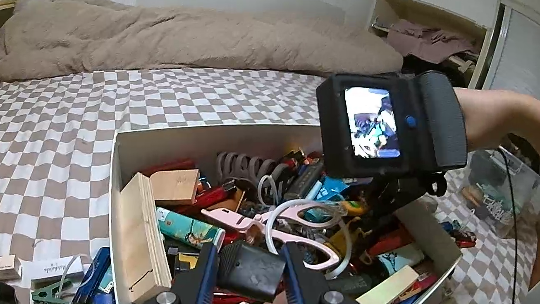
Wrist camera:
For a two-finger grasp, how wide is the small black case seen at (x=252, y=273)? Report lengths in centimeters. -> 2.8 cm, roughly.
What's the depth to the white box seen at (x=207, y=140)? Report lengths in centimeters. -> Looks like 29.2 cm.
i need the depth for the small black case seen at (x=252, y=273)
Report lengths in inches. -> The small black case seen at (x=252, y=273) sits about 3.9 in away.
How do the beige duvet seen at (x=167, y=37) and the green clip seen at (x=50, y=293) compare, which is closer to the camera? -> I'd say the green clip.
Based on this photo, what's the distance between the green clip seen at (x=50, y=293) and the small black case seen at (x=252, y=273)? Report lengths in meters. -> It comes to 0.231 m.
